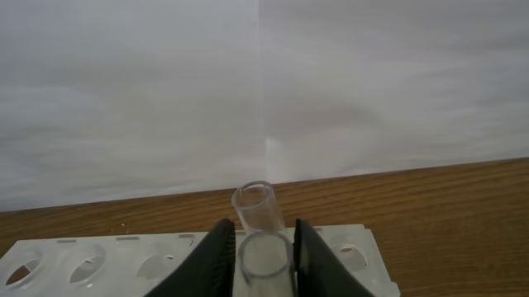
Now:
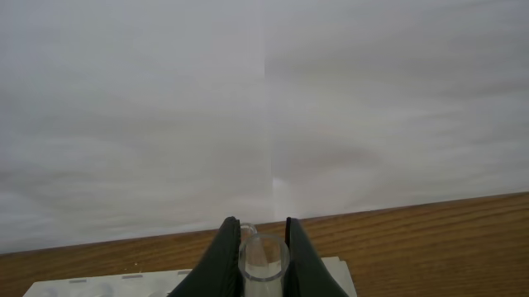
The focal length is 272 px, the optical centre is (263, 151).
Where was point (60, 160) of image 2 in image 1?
[35, 113]
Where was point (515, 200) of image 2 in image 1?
[513, 165]
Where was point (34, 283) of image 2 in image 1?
[17, 242]
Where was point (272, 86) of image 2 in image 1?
[266, 32]
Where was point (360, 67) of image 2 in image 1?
[364, 12]
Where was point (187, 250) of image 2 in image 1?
[175, 211]
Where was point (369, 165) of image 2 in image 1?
[367, 125]
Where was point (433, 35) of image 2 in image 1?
out of view
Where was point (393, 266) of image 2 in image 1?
[387, 228]
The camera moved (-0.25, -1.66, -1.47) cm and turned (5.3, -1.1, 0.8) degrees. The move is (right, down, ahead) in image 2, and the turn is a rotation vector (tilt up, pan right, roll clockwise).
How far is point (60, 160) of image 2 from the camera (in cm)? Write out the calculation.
Match in image 1: (35, 113)
Lens distortion: small
Without the rotation = (35, 113) rotated by (-5.3, 1.1, -0.8) degrees = (45, 142)
Disparity in y = 142 − 160 = -18 px
Pixels from centre = 142 − 151 = -9 px
Depth = (focal length × move down − pixels from centre × move ahead) ÷ disparity = (272 × (-1.66) − (-9) × (-1.47)) ÷ (-18) = (-451.52 − 13.23) ÷ (-18) = -464.75 ÷ (-18) = 25.8 cm
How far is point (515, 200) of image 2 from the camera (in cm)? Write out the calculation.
Match in image 1: (513, 165)
Lens distortion: small
Without the rotation = (513, 165) rotated by (-5.3, 1.1, -0.8) degrees = (525, 187)
Disparity in y = 187 − 200 = -13 px
Pixels from centre = 187 − 151 = 36 px
Depth = (focal length × move down − pixels from centre × move ahead) ÷ disparity = (272 × (-1.66) − 36 × (-1.47)) ÷ (-13) = (-451.52 − (-52.92)) ÷ (-13) = -398.6 ÷ (-13) = 30.7 cm
